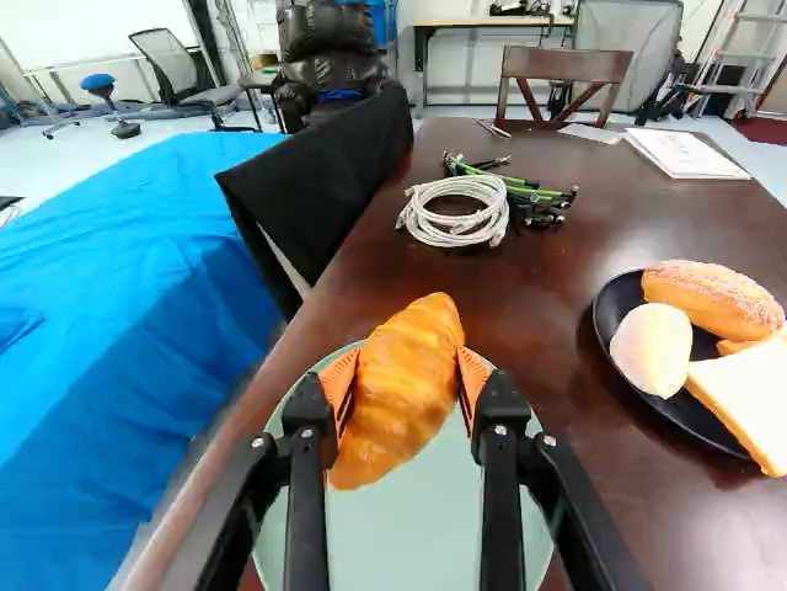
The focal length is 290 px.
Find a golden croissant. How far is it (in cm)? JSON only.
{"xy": [400, 387], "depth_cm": 15.4}
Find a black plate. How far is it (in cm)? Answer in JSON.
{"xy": [611, 302], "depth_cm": 38.2}
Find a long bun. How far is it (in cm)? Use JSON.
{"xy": [713, 299], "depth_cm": 31.1}
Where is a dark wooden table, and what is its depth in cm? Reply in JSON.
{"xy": [529, 288], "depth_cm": 41.1}
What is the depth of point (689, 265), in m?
0.343
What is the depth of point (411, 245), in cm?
48.6
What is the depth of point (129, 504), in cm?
73.0
